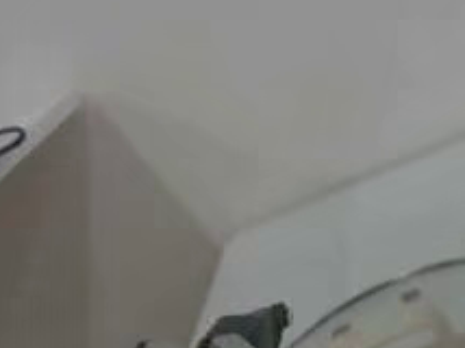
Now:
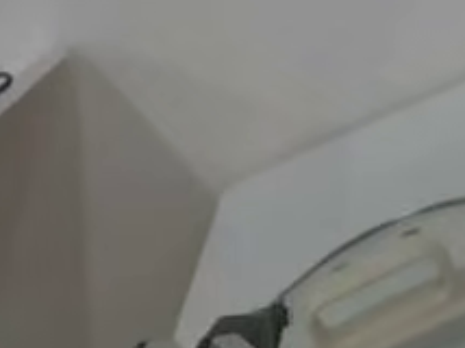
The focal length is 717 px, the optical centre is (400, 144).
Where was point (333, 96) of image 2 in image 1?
[337, 150]
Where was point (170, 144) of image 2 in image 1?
[176, 194]
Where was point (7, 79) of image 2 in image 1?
[20, 134]
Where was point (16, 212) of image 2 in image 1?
[22, 258]
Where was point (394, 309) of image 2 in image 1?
out of view
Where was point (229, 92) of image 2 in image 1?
[235, 144]
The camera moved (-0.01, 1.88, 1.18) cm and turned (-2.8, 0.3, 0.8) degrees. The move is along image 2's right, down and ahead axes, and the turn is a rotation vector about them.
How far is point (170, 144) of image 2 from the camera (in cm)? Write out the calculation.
In image 1: (176, 194)
Lens distortion: small
Corrected for the turn = (176, 194) rotated by (2.8, -0.3, -0.8) degrees = (173, 162)
Disparity in y = 162 - 144 = 18 px
Pixels from centre = 162 - 144 = 18 px
Depth = (focal length * move down - pixels from centre * move ahead) / disparity = (717 * 1.88 - 18 * 1.18) / 18 = (1347.96 - 21.24) / 18 = 1326.72 / 18 = 73.7 cm
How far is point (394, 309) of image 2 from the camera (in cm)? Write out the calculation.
In image 1: out of view, so can't triangulate
Depth by eye: about 36.9 cm
